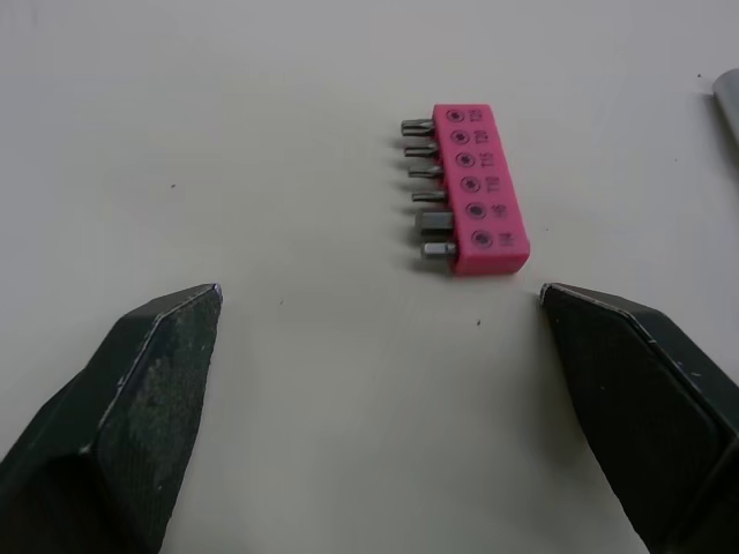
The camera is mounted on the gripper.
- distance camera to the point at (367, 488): 8.9 centimetres
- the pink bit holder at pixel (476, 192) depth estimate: 11.2 centimetres
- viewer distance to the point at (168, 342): 7.1 centimetres
